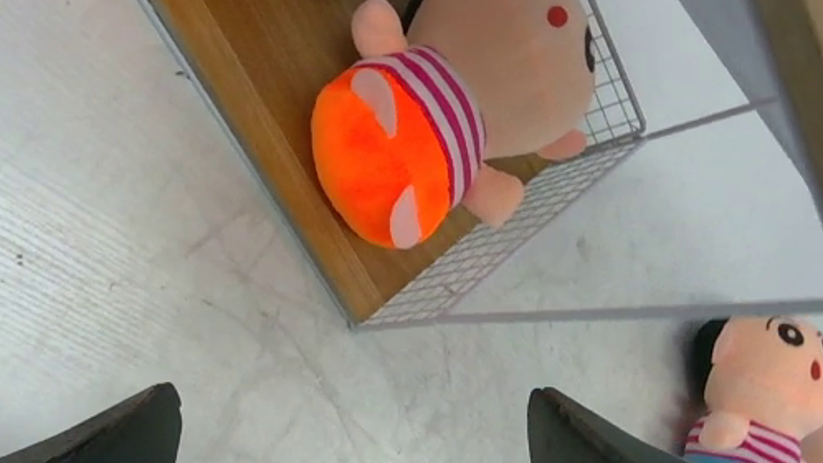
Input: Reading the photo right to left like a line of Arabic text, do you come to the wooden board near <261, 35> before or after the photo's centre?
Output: after
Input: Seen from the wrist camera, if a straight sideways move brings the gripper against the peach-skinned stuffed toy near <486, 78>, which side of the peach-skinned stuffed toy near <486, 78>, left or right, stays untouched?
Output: right
